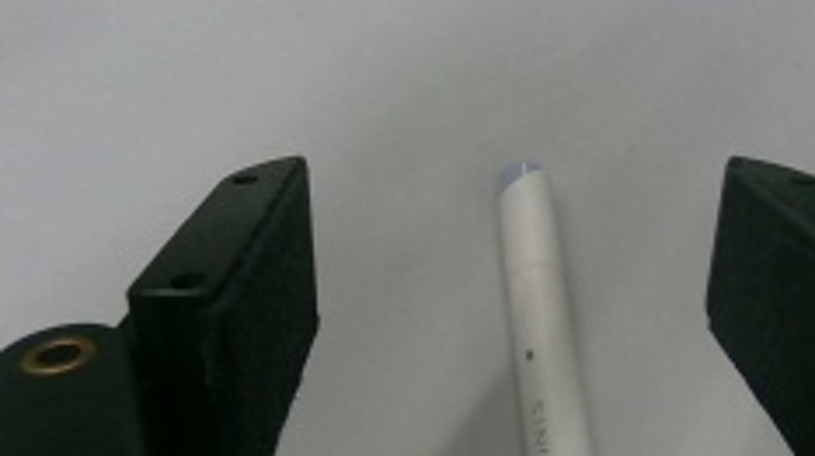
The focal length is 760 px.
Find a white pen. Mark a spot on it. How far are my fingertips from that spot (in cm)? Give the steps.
Where the fingertips would meet: pixel (496, 215), depth ~ 10.8 cm
White pen: pixel (559, 405), depth ~ 14.4 cm
Ahead = object depth - fingertip depth = 14.4 - 10.8 = 3.6 cm
Right of the fingertips ~ 1.4 cm
Down from the fingertips ~ 3.5 cm
Total distance = sqrt(ahead**2 + right**2 + down**2) = sqrt(3.6**2 + 1.4**2 + 3.5**2) = 5.2 cm
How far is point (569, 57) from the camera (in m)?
0.20
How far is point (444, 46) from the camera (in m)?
0.20
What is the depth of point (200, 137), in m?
0.18
